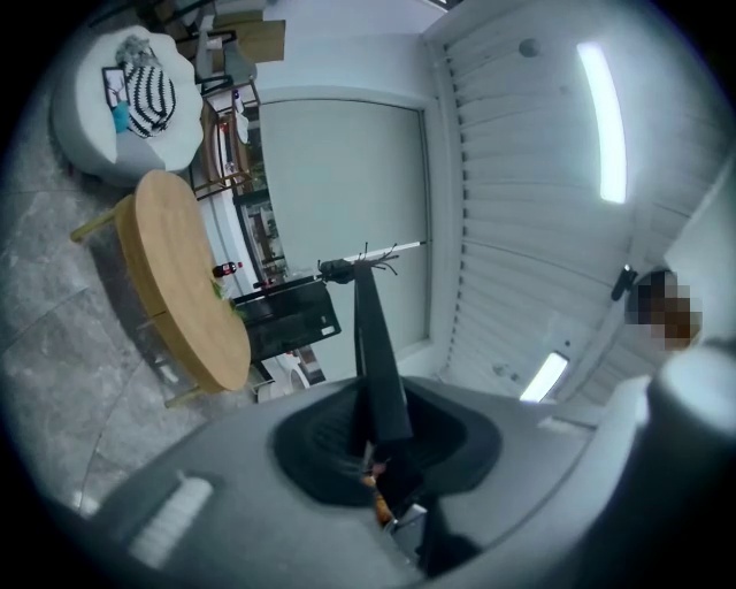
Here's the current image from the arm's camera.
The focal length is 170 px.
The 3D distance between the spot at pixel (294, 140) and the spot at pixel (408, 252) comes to 174 cm.
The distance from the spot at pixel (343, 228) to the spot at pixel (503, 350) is 249 cm.
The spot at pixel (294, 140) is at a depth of 120 cm.
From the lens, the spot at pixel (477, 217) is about 179 cm away.
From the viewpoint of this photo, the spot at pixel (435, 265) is 233 cm away.
